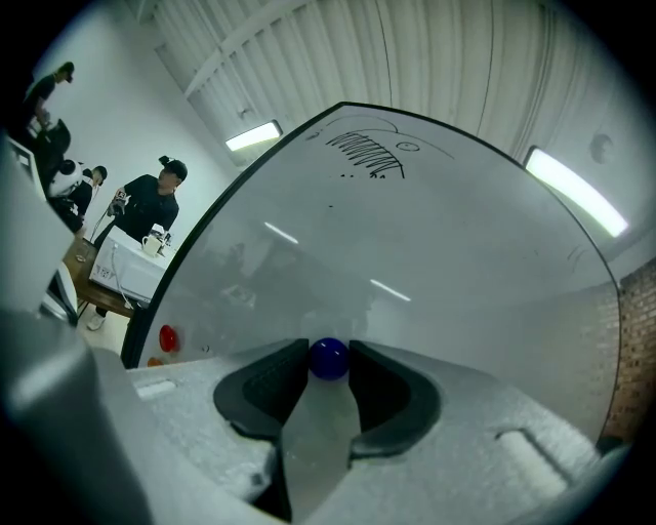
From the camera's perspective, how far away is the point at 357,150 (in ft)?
0.606

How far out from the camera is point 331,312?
0.358 ft

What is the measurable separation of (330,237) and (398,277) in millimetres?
65

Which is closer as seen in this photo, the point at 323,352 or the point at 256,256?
the point at 323,352

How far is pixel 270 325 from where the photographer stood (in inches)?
4.33

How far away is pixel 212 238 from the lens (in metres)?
0.152

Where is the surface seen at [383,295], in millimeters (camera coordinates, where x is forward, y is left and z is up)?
(109, -41, -24)

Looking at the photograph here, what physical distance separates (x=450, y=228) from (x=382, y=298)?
9.9cm

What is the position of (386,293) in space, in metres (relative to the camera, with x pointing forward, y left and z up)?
(0.110, -0.043, -0.023)

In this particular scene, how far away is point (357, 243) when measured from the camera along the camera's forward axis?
0.128 meters

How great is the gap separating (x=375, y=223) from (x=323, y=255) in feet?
0.184

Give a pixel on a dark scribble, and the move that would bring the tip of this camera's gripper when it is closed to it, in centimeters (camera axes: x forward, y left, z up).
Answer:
(364, 155), offset (7.2, -5.4, 19.6)

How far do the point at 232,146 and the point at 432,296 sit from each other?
8.877 feet

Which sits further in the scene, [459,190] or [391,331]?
[459,190]

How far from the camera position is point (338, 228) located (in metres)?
0.136

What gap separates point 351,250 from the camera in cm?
12.6

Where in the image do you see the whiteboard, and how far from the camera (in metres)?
(431, 255), 0.117 metres

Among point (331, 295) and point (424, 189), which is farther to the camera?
point (424, 189)

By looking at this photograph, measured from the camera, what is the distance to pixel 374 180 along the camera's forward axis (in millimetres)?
156
